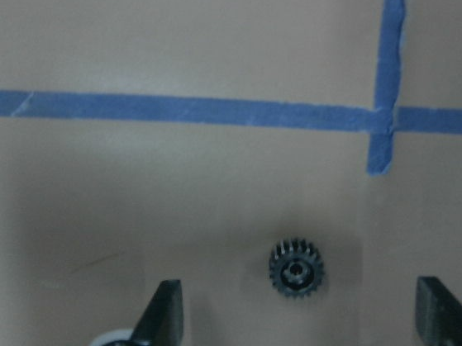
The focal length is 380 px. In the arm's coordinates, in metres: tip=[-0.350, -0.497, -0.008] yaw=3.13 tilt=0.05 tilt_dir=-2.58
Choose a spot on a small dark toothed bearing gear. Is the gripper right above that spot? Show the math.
Small dark toothed bearing gear: pixel (295, 268)
Where the gripper would land: (296, 286)
Gap right in the image ≈ 0.000 m
Gap up in the image ≈ 0.009 m
Image right, in the arm's axes = (cos(yaw), sin(yaw)) = (cos(3.13), sin(3.13)) = (-1.000, 0.012)
Image up, in the arm's axes = (-sin(yaw), cos(yaw)) = (-0.012, -1.000)
Move = gap right * image right + gap up * image up = 0.000 * (-1.000, 0.012) + 0.009 * (-0.012, -1.000) = (0.000, -0.009) m
Target = tip + move = (-0.350, -0.497) + (0.000, -0.009) = (-0.350, -0.506) m
Distance to move = sqrt(0.000^2 + (-0.009)^2) = 0.009 m
Lined up (within 0.02 m)? 0.009 < 0.02, so yes
